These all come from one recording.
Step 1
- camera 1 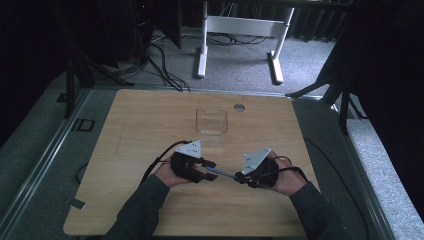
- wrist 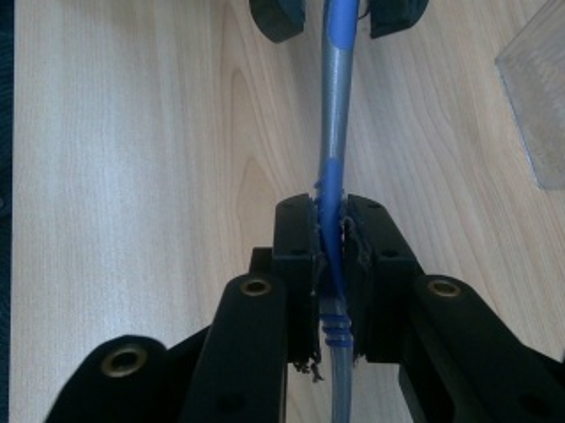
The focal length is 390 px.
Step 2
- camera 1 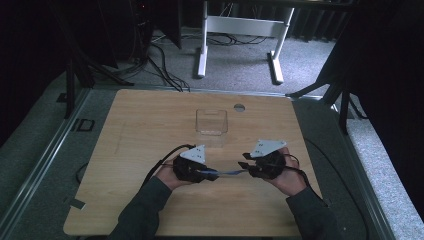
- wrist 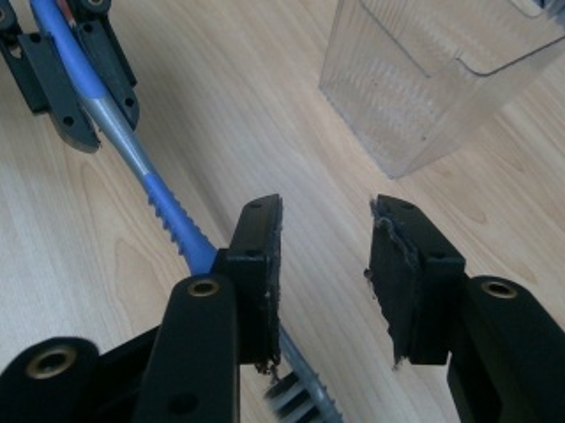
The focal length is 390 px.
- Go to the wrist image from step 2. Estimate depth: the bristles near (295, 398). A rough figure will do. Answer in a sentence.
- The photo places the bristles near (295, 398) at a depth of 12 cm.
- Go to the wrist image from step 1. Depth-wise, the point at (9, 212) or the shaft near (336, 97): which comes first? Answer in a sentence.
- Depth-wise, of the point at (9, 212) and the shaft near (336, 97), the nearer is the shaft near (336, 97).
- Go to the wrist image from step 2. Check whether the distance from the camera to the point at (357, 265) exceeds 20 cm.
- yes
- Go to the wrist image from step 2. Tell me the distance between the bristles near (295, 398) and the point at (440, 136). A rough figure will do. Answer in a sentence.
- From the bristles near (295, 398) to the point at (440, 136) it is 18 cm.
